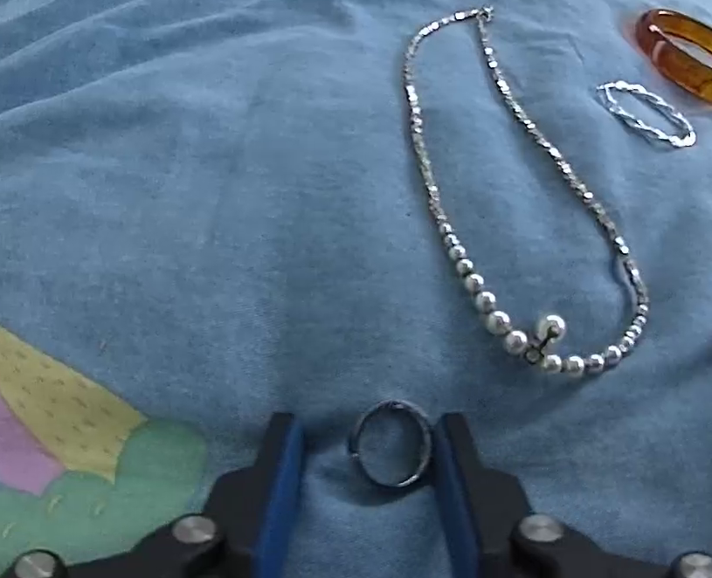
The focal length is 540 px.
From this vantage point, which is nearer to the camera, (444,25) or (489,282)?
(489,282)

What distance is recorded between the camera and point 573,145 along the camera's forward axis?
162 mm

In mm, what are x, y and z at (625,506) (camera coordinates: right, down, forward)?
(60, 49, 103)

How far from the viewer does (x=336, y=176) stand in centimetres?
15.0

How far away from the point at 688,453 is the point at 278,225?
0.396 ft

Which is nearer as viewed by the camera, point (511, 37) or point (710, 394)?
point (710, 394)

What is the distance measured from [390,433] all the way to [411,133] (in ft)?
0.31

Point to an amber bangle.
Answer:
(705, 59)

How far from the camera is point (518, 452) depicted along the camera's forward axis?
0.362 feet

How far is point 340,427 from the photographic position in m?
0.11

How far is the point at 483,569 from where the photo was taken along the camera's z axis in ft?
0.23

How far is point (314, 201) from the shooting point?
145 millimetres

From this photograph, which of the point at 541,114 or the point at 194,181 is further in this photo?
the point at 541,114

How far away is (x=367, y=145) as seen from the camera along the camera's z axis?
15.8 cm

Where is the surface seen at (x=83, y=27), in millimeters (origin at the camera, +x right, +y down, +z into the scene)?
(-124, -118, 200)

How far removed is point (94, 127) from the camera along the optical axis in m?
0.16

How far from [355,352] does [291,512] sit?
0.133ft

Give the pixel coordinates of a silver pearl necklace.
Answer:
(517, 190)

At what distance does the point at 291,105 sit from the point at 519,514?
140 millimetres

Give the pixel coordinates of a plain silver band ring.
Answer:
[390,457]
